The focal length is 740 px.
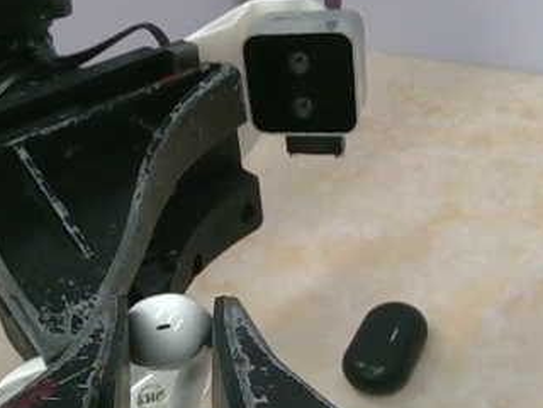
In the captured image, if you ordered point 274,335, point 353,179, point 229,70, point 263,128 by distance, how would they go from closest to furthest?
1. point 229,70
2. point 263,128
3. point 274,335
4. point 353,179

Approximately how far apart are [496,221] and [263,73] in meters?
0.313

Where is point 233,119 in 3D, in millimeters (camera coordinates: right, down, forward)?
(-13, -28, 247)

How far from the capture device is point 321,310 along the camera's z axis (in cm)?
50.5

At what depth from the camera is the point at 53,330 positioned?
16.4 cm

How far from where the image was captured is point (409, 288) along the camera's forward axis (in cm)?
50.2

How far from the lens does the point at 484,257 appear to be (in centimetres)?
51.0

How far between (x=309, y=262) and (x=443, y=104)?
0.239 m

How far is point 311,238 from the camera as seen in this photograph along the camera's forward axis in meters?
0.575

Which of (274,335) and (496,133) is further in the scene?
(496,133)

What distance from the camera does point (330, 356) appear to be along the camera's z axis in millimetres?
467

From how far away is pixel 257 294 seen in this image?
0.533 metres

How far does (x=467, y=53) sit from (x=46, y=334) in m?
0.658

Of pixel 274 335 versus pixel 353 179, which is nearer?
pixel 274 335

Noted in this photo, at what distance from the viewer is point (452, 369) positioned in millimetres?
436

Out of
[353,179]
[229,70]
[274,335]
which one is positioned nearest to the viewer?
[229,70]

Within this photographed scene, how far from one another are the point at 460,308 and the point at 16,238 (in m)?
0.344

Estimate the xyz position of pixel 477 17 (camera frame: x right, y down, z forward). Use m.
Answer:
(0.193, -0.176, 0.718)

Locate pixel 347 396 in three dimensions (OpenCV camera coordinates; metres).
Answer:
(0.043, 0.113, 0.436)

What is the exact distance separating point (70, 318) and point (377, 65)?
680 mm

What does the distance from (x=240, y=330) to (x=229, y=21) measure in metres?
0.171

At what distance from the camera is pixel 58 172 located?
0.211 metres
